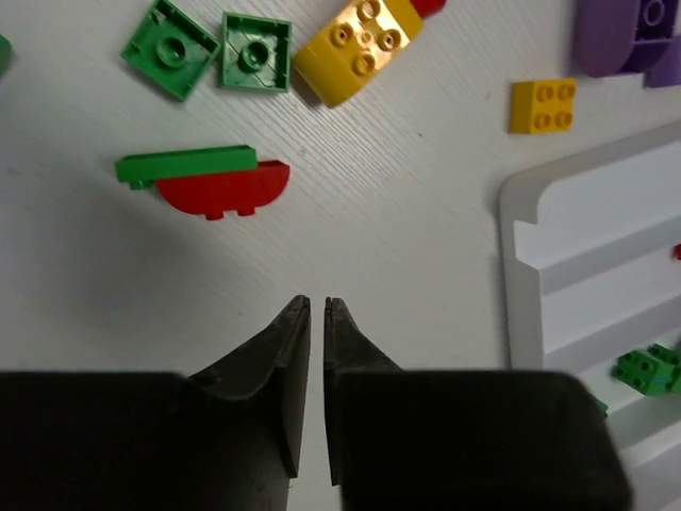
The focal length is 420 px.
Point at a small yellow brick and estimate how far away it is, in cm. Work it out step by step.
Position in the image: (540, 104)
Opposite edges: (510, 105), (572, 105)
Size in pixels = 572 − 510 = 62 px
Real size ≈ 3.8 cm
Depth = focal length × real size / size in pixels = 420 × 3.8 / 62 = 25.7 cm
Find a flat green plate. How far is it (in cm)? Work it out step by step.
Position in the image: (187, 164)
Opposite edges: (116, 174), (257, 158)
Size in pixels = √((257 − 116)² + (174 − 158)²) = 142 px
Real size ≈ 6.3 cm
Depth = focal length × real size / size in pixels = 420 × 6.3 / 142 = 18.6 cm
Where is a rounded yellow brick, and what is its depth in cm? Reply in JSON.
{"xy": [358, 48], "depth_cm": 19.3}
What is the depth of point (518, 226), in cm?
29.9
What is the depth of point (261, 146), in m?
0.23
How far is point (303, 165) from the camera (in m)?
0.24
